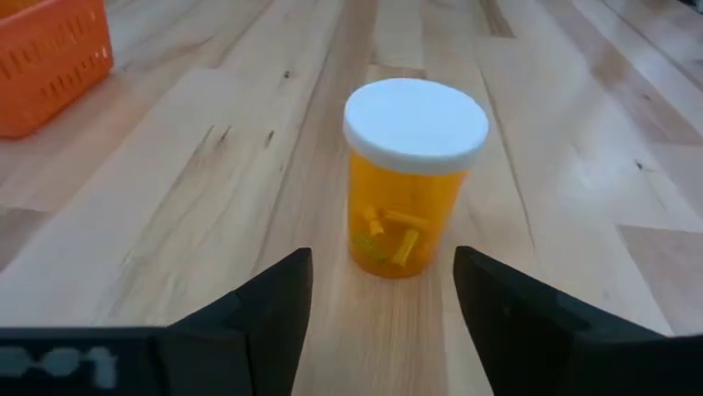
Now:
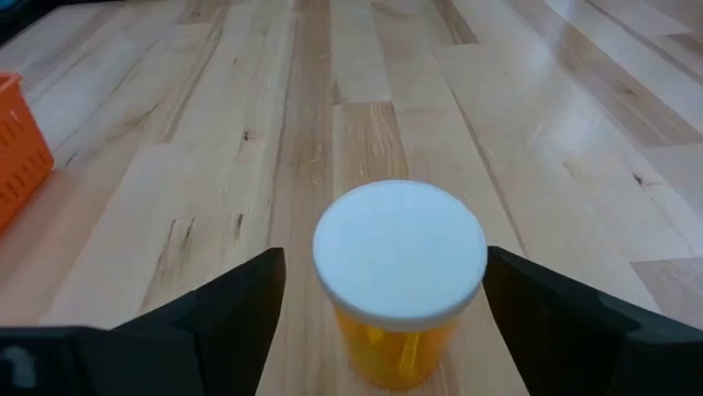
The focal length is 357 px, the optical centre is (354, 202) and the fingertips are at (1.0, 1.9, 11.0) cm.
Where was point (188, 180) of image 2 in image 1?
[229, 99]
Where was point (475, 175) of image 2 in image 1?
[490, 141]
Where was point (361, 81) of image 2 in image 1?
[399, 50]
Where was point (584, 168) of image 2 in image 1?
[591, 150]
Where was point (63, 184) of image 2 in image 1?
[117, 84]
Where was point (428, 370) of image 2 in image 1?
[419, 265]
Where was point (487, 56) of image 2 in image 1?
[521, 51]
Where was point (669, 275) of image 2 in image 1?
[649, 239]
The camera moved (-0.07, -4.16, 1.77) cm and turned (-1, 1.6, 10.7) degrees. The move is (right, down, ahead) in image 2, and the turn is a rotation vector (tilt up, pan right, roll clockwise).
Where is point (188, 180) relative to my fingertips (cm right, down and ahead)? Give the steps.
Same point in image 1: (229, 99)
Lens distortion: small
Without the rotation = (229, 99) rotated by (1, -1.6, -10.7) degrees = (199, 117)
Disparity in y = 117 - 180 = -63 px
Pixels from centre = 117 - 202 = -85 px
Depth = (focal length * move down - pixels from centre * move ahead) / disparity = (357 * (-4.16) - (-85) * 1.77) / (-63) = (-1485.12 - (-150.45)) / (-63) = -1334.67 / (-63) = 21.2 cm
Right of the camera = (x - centre x) * depth / focal length = (188 - 354) * 21.2 / 357 = -9.9 cm
Down from the camera = (y - centre y) * depth / focal length = (180 - 202) * 21.2 / 357 = -1.3 cm
Offset = (right, down, depth) - fingertips = (-9.9, -1.3, 21.2) - (1.0, 1.9, 11.0) = (-10.9, -3.2, 10.2) cm
Is that point where the fingertips would close? no
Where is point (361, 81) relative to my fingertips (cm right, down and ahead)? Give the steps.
Same point in image 1: (399, 50)
Lens distortion: small
Without the rotation = (399, 50) rotated by (1, -1.6, -10.7) degrees = (360, 38)
Disparity in y = 38 - 81 = -43 px
Pixels from centre = 38 - 202 = -164 px
Depth = (focal length * move down - pixels from centre * move ahead) / disparity = (357 * (-4.16) - (-164) * 1.77) / (-43) = (-1485.12 - (-290.28)) / (-43) = -1194.84 / (-43) = 27.8 cm
Right of the camera = (x - centre x) * depth / focal length = (361 - 354) * 27.8 / 357 = 0.5 cm
Down from the camera = (y - centre y) * depth / focal length = (81 - 202) * 27.8 / 357 = -9.4 cm
Offset = (right, down, depth) - fingertips = (0.5, -9.4, 27.8) - (1.0, 1.9, 11.0) = (-0.5, -11.3, 16.8) cm
Is that point where the fingertips would close? no
